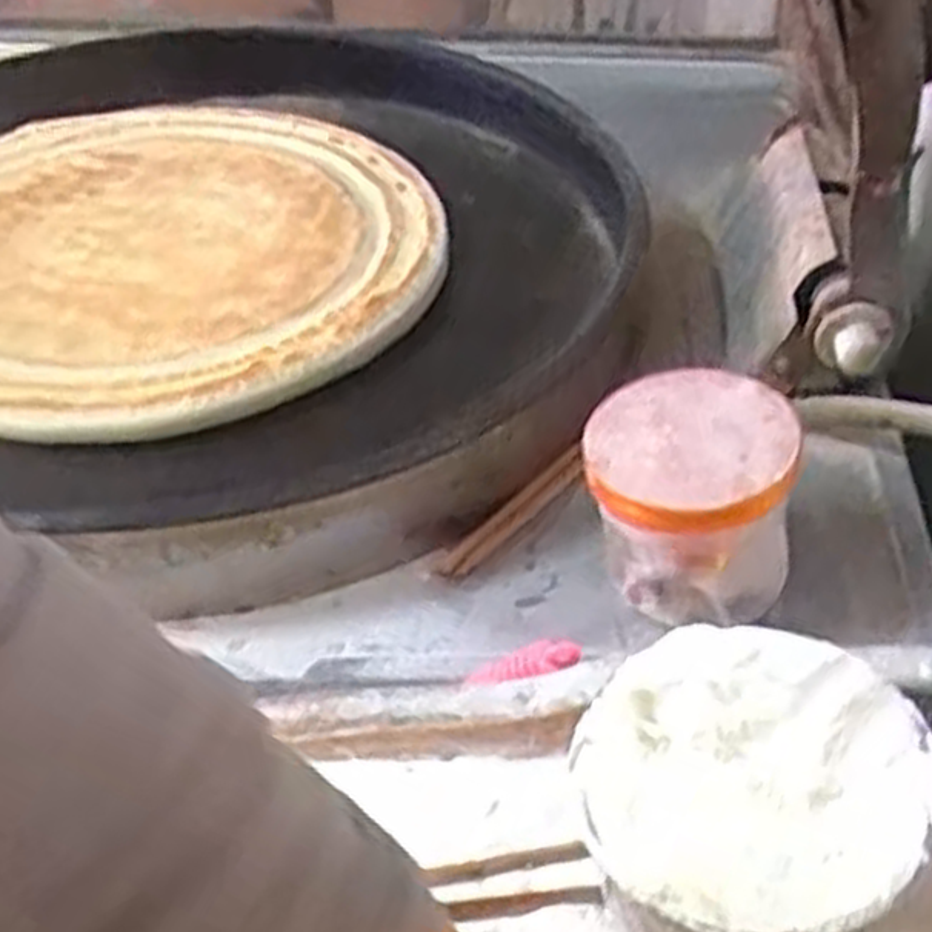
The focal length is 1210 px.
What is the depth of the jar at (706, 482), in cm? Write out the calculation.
Edges: (688, 368), (688, 624)
Real size: about 12.1 cm
Size in the image = 624 - 368 = 256 px
Distance from the camera = focal length * real size / size in the image = 1210 * 12.1 / 256 = 57.2 cm
